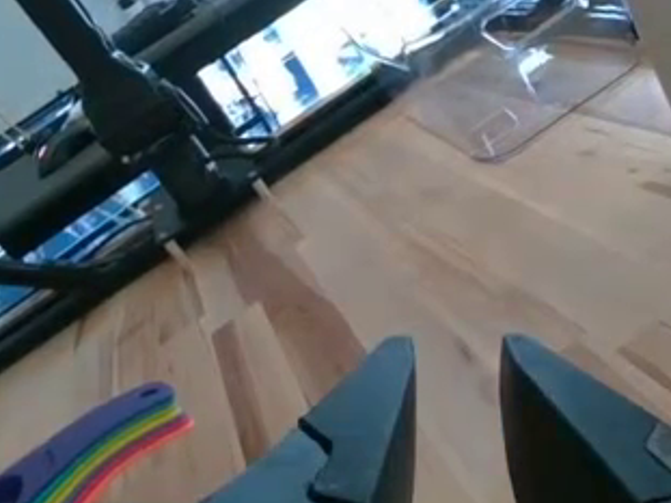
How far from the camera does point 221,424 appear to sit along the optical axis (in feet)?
1.413

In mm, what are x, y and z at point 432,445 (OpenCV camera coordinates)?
(45, 89, 318)

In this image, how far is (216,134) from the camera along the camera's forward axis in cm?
79.8

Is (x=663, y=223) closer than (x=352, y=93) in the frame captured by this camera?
Yes

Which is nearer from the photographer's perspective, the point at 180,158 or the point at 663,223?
the point at 663,223

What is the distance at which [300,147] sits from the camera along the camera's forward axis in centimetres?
75.5

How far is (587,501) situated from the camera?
6.9 cm

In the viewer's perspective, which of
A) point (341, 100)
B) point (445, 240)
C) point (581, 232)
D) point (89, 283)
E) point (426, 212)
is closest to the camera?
point (581, 232)

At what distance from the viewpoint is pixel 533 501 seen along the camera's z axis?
87 mm

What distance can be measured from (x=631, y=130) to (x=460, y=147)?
151 mm

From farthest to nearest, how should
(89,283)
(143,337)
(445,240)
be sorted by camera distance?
1. (89,283)
2. (143,337)
3. (445,240)

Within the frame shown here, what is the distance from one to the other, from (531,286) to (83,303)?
520mm

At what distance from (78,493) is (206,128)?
17.73 inches

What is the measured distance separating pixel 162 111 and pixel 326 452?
25.88 inches

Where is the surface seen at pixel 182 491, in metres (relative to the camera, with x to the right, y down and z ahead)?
(-0.084, 0.133, 0.398)

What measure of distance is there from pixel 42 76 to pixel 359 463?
3.443 m

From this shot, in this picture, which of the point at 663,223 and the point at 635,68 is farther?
the point at 635,68

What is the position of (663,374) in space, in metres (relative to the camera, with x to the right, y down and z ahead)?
(0.134, 0.050, 0.275)

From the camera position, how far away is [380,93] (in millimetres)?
768

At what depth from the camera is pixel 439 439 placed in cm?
31.8

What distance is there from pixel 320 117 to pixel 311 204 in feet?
0.589

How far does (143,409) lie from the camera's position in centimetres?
36.1

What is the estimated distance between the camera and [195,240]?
735 millimetres
